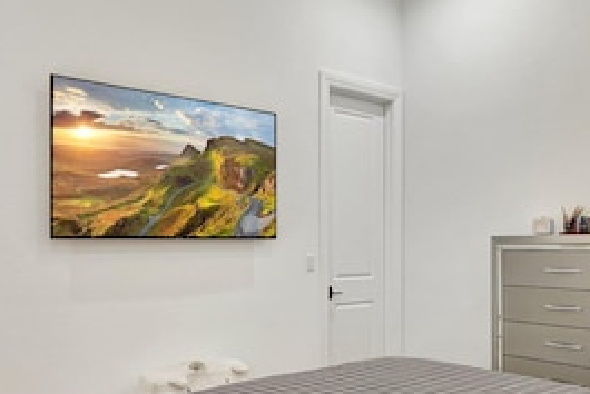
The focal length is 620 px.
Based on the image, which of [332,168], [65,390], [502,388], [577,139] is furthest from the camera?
[332,168]

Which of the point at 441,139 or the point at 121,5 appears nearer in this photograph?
the point at 121,5

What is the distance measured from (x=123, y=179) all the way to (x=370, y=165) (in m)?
1.96

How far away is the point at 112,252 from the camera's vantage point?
3165 mm

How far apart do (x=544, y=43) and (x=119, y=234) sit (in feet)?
8.91

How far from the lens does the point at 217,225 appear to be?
3524 mm

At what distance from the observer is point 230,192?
359 centimetres

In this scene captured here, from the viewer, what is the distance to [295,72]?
13.2 ft

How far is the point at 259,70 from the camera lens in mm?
3834

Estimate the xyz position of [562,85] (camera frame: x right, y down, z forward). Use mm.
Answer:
(1558, -636, 3715)

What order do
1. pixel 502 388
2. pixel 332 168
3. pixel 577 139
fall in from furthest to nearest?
pixel 332 168, pixel 577 139, pixel 502 388

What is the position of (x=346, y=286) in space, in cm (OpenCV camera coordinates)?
(35, 63, 426)

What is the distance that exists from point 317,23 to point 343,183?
1.07 metres

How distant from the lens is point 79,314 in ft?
9.93

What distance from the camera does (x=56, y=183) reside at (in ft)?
9.69

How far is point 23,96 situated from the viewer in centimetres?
294

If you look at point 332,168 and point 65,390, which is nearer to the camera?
point 65,390

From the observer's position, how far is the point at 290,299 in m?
3.87

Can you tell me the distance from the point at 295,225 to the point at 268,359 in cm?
85

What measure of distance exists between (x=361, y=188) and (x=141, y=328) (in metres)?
1.93

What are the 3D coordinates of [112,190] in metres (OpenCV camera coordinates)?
(-0.92, -0.02, 3.13)

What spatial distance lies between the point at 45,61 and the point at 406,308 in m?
2.87

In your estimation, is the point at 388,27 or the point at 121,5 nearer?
the point at 121,5
